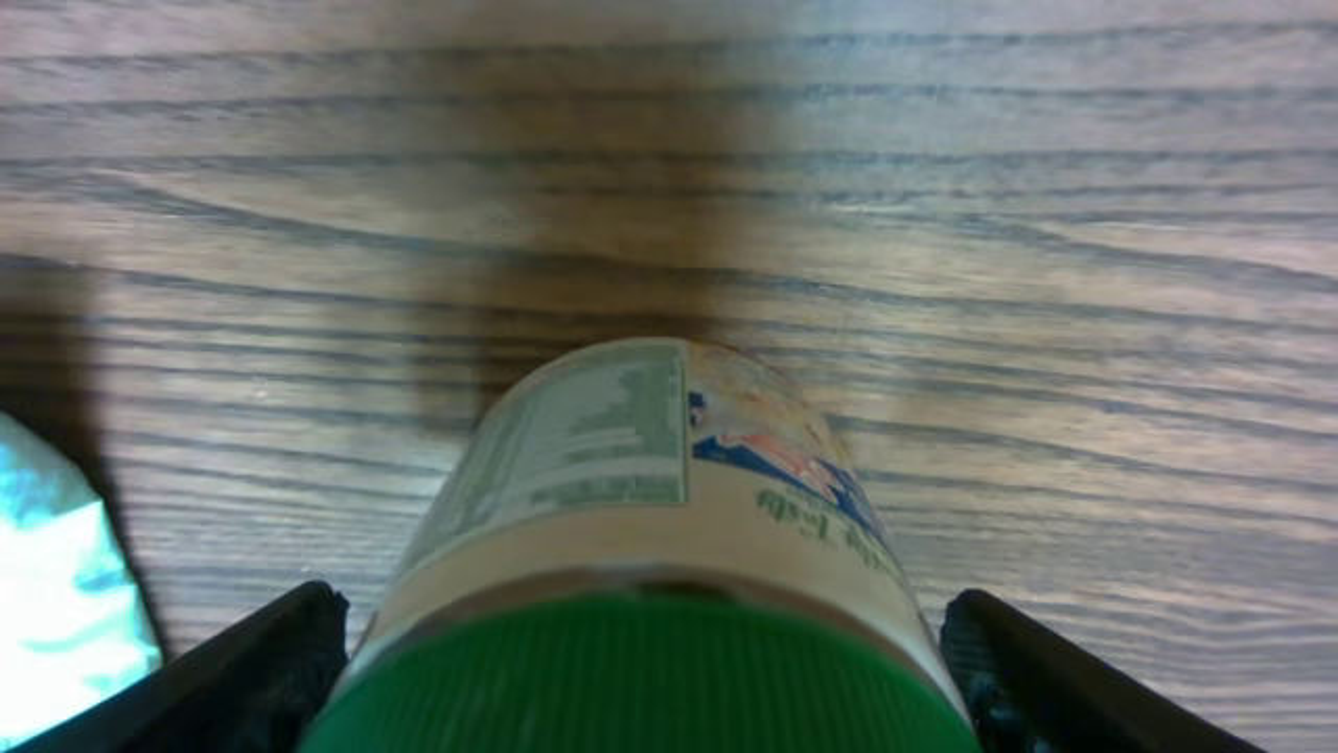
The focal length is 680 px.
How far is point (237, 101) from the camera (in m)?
0.10
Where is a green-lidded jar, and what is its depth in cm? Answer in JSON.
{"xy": [649, 603], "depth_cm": 5.6}
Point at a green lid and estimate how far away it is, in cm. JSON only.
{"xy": [592, 672], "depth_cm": 5.1}
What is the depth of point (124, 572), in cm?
12.6
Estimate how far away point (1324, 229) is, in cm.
10.4
